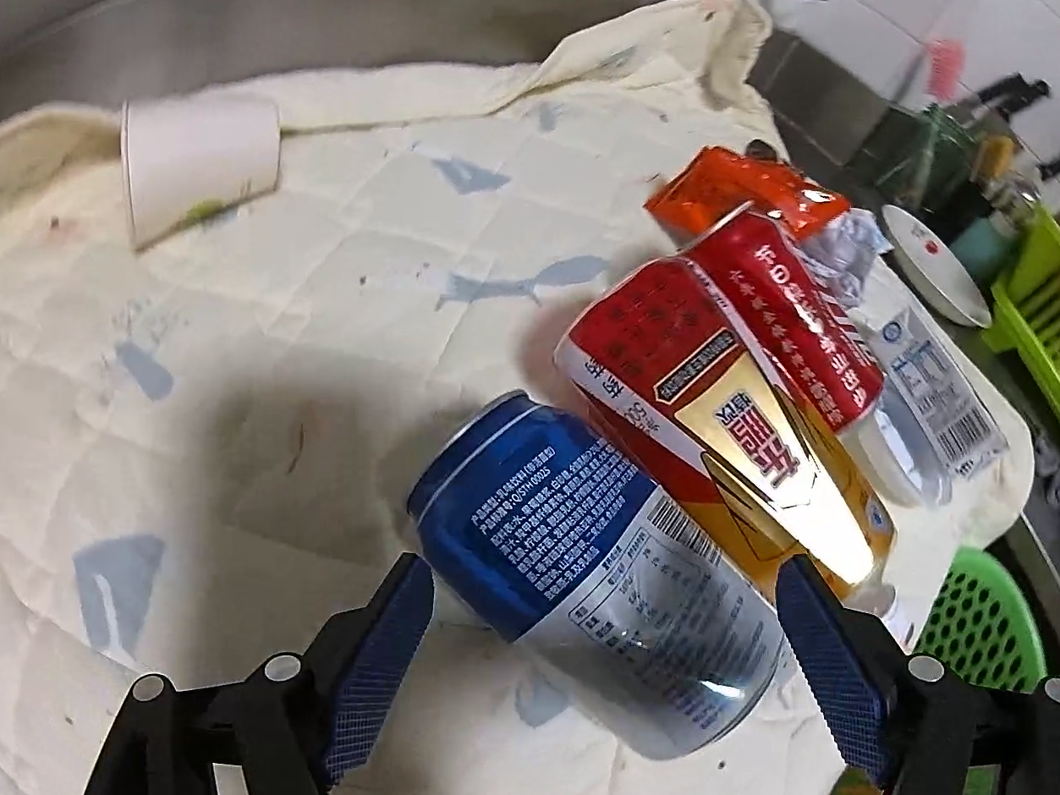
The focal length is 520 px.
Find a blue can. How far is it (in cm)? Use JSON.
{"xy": [601, 579], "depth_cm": 12.5}
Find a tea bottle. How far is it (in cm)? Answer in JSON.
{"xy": [737, 452], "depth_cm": 16.9}
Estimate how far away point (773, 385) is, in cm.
17.3
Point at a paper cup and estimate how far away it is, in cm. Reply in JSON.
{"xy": [195, 156], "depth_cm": 15.8}
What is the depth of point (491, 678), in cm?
15.6
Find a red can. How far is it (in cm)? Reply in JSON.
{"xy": [804, 326], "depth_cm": 20.5}
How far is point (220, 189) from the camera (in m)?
0.18
